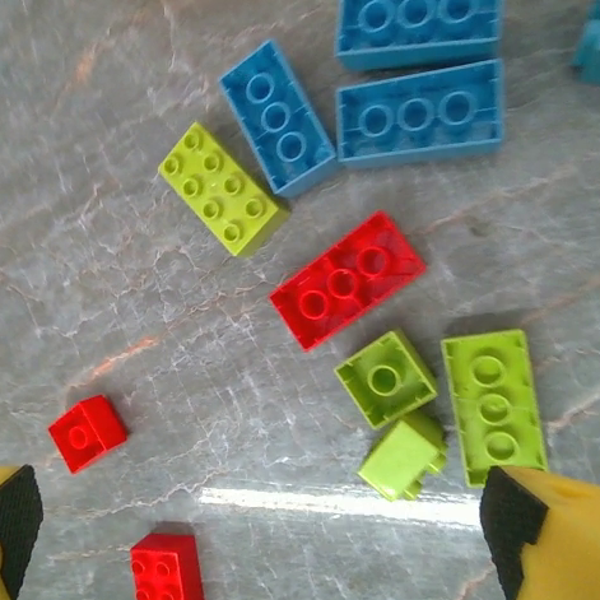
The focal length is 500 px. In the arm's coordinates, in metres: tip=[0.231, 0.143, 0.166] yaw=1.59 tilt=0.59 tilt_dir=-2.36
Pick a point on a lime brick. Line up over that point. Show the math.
Lime brick: pixel (386, 378)
Spot straight below the gripper: (389, 373)
Gap right in the image ≈ -0.003 m
Gap up in the image ≈ -0.004 m
Image right, in the arm's axes = (cos(yaw), sin(yaw)) = (cos(1.59), sin(1.59)) = (-0.019, 1.000)
Image up, in the arm's axes = (-sin(yaw), cos(yaw)) = (-1.000, -0.019)
Move = gap right × image right + gap up × image up = -0.003 × (-0.019, 1.000) + (-0.004) × (-1.000, -0.019) = (0.004, -0.003) m
New position = tip + move = (0.231, 0.143) + (0.004, -0.003) = (0.235, 0.140) m
Distance to move = √(0.004² + (-0.003)²) = 0.005 m
Already lined up (within 0.02 m)? 0.005 < 0.02, so yes
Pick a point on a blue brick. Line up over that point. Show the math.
Blue brick: pixel (296, 153)
Spot straight below the gripper: (389, 373)
Gap right in the image ≈ -0.045 m
Gap up in the image ≈ 0.099 m
Image right, in the arm's axes = (cos(yaw), sin(yaw)) = (cos(1.59), sin(1.59)) = (-0.019, 1.000)
Image up, in the arm's axes = (-sin(yaw), cos(yaw)) = (-1.000, -0.019)
Move = gap right × image right + gap up × image up = -0.045 × (-0.019, 1.000) + 0.099 × (-1.000, -0.019) = (-0.098, -0.047) m
New position = tip + move = (0.231, 0.143) + (-0.098, -0.047) = (0.133, 0.096) m
Distance to move = √((-0.098)² + (-0.047)²) = 0.109 m
Already lined up (within 0.02 m)? 0.109 ≥ 0.02, so no
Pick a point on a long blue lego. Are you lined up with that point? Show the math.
Long blue lego: pixel (381, 32)
Spot straight below the gripper: (389, 373)
Gap right in the image ≈ -0.004 m
Gap up in the image ≈ 0.143 m
Image right, in the arm's axes = (cos(yaw), sin(yaw)) = (cos(1.59), sin(1.59)) = (-0.019, 1.000)
Image up, in the arm's axes = (-sin(yaw), cos(yaw)) = (-1.000, -0.019)
Move = gap right × image right + gap up × image up = -0.004 × (-0.019, 1.000) + 0.143 × (-1.000, -0.019) = (-0.143, -0.007) m
New position = tip + move = (0.231, 0.143) + (-0.143, -0.007) = (0.088, 0.136) m
Distance to move = √((-0.143)² + (-0.007)²) = 0.143 m
Lined up (within 0.02 m)? 0.143 ≥ 0.02, so no
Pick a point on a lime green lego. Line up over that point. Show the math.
Lime green lego: pixel (233, 207)
Spot straight below the gripper: (389, 373)
Gap right in the image ≈ -0.075 m
Gap up in the image ≈ 0.075 m
Image right, in the arm's axes = (cos(yaw), sin(yaw)) = (cos(1.59), sin(1.59)) = (-0.019, 1.000)
Image up, in the arm's axes = (-sin(yaw), cos(yaw)) = (-1.000, -0.019)
Move = gap right × image right + gap up × image up = -0.075 × (-0.019, 1.000) + 0.075 × (-1.000, -0.019) = (-0.074, -0.076) m
New position = tip + move = (0.231, 0.143) + (-0.074, -0.076) = (0.157, 0.067) m
Distance to move = √((-0.074)² + (-0.076)²) = 0.106 m
Already lined up (within 0.02 m)? 0.106 ≥ 0.02, so no
